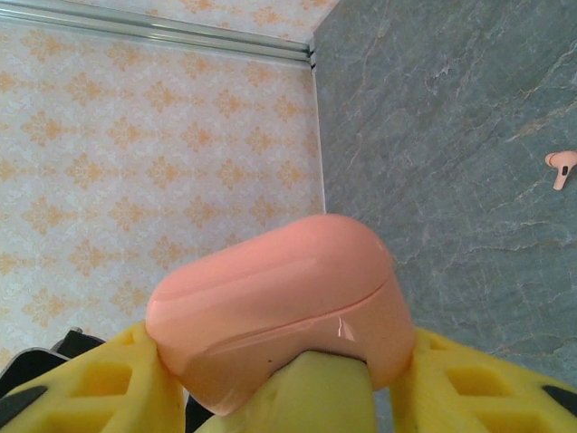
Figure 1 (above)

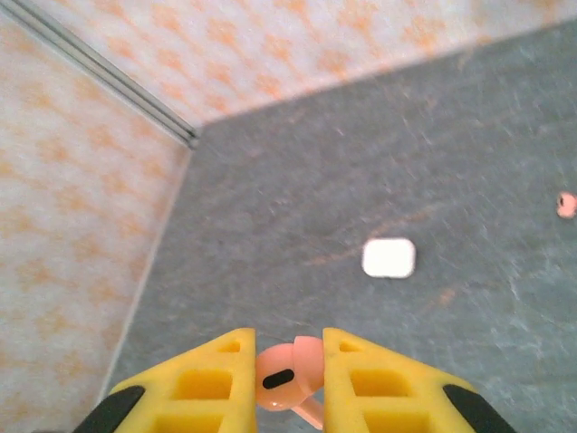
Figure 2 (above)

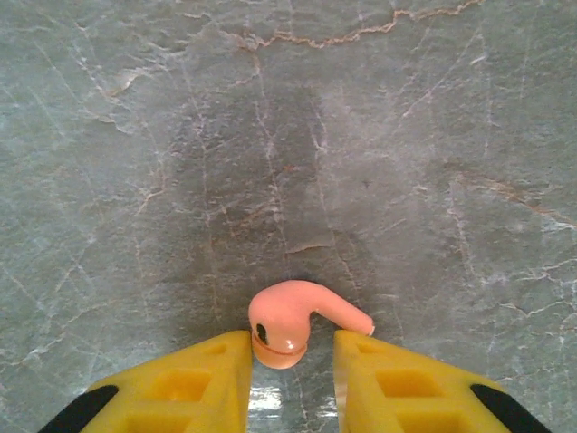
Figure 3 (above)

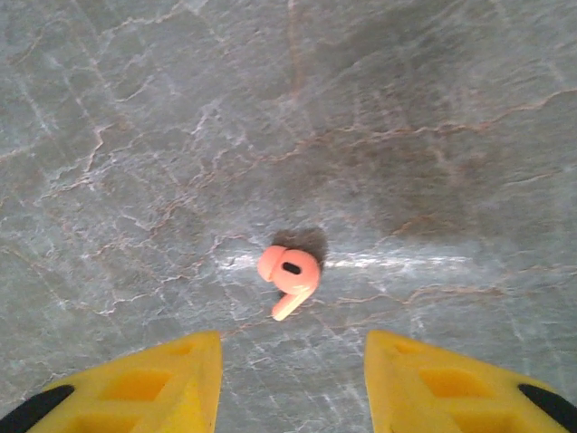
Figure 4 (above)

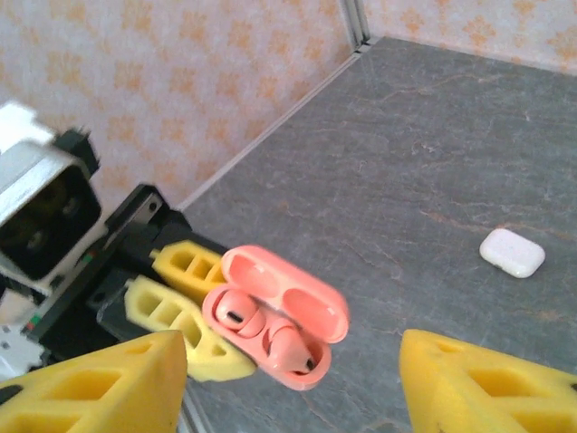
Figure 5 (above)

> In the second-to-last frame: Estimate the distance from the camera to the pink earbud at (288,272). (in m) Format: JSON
{"value_m": 0.120}
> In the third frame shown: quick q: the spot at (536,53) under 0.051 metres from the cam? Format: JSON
{"value": false}
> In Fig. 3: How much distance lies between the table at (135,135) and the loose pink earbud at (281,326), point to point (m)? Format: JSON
{"value_m": 0.057}
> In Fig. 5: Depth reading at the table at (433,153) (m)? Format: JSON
{"value_m": 0.532}
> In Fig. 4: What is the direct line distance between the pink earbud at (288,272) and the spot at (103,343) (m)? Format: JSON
{"value_m": 0.124}
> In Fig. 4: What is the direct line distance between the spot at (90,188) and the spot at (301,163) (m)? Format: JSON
{"value_m": 0.090}
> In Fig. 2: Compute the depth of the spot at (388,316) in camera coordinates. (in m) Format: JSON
{"value_m": 0.389}
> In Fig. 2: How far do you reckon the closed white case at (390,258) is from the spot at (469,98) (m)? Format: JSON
{"value_m": 0.233}
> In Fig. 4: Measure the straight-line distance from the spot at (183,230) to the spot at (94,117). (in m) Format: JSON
{"value_m": 0.052}
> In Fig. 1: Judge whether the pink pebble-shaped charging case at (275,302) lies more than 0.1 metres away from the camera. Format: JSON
{"value": false}
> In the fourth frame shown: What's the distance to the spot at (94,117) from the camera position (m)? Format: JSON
{"value_m": 0.129}
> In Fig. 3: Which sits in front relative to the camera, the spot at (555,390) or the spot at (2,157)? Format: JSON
{"value": "spot at (2,157)"}
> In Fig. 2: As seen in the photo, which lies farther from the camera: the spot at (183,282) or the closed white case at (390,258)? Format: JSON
{"value": "spot at (183,282)"}
